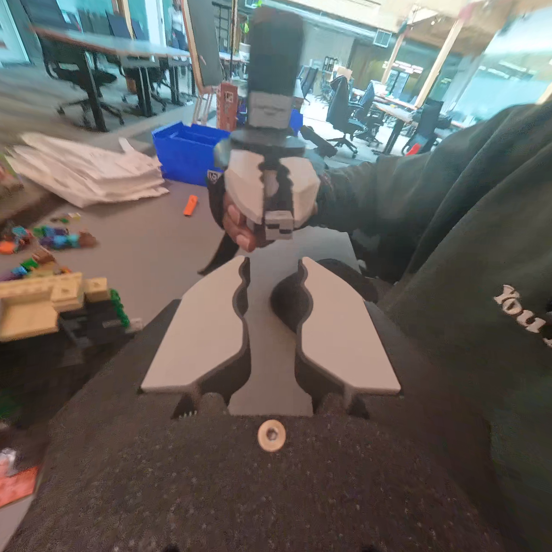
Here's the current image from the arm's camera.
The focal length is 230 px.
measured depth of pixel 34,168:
44.8 centimeters
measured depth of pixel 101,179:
44.0 centimeters
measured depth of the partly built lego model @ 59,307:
18.3 centimeters
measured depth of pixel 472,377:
19.6 centimeters
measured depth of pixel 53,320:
18.1 centimeters
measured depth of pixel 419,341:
24.7 centimeters
